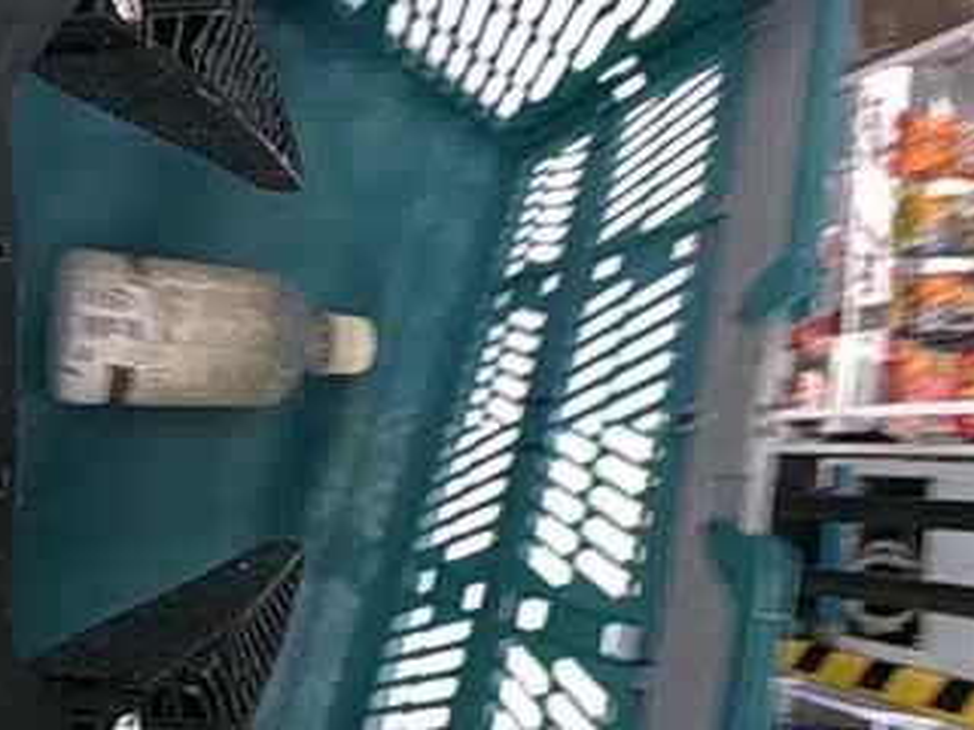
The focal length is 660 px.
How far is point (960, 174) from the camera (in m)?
1.275
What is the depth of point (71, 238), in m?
0.299
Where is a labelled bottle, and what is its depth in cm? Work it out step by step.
Position in the image: (178, 333)
Endpoints: (211, 405), (216, 265)
Size in the image = sqrt((216 - 211)^2 + (405 - 265)^2) = 140 px
True size ≈ 6.4 cm
Depth = focal length * true size / size in the image = 660 * 6.4 / 140 = 30.2 cm
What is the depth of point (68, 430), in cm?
29.2
